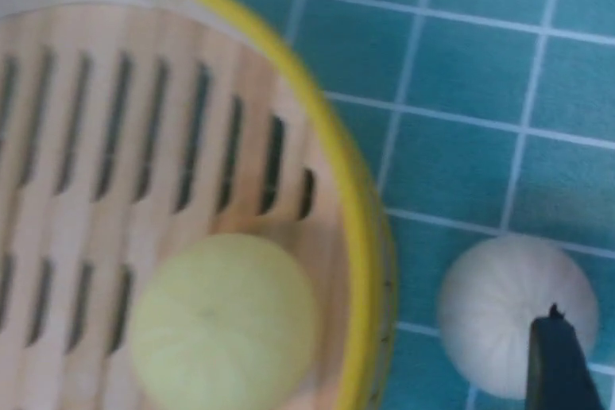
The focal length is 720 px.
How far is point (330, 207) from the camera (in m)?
0.237
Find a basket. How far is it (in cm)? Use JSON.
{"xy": [98, 121], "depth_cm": 25.2}
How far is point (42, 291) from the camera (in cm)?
24.5
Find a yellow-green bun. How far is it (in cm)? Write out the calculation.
Position in the image: (226, 312)
Edge pixels: (138, 379), (310, 284)
Apparent size = sqrt((310 - 138)^2 + (379 - 284)^2) = 196 px
True size ≈ 5.5 cm
Distance from the camera = focal length * true size / apparent size = 720 * 5.5 / 196 = 20.2 cm
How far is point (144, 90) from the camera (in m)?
0.253
